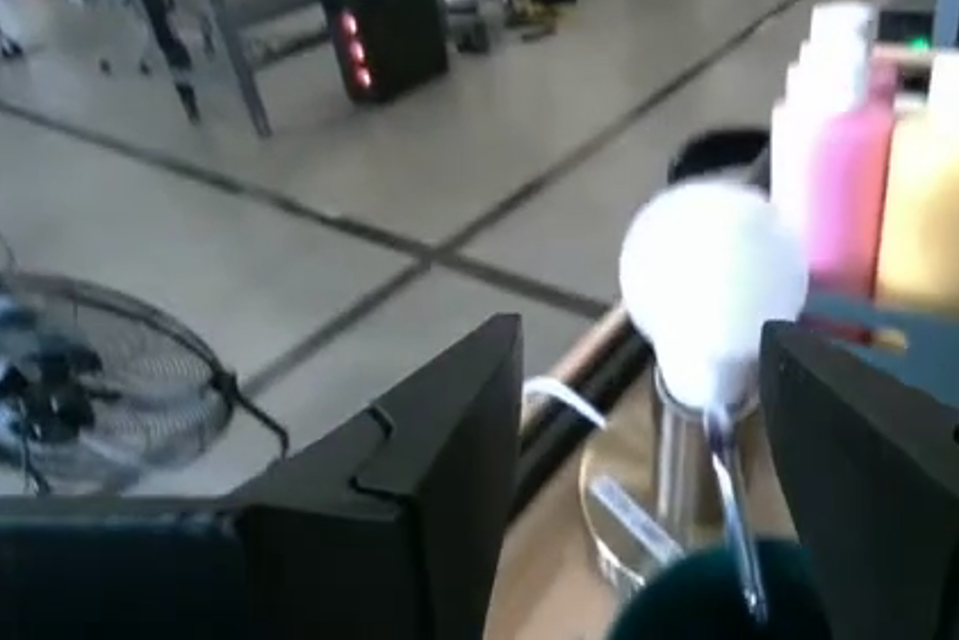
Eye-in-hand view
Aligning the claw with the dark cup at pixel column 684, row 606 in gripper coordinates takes 1.4 centimetres to the right and 8.4 centimetres down.
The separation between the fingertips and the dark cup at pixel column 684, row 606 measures 9.1 centimetres.
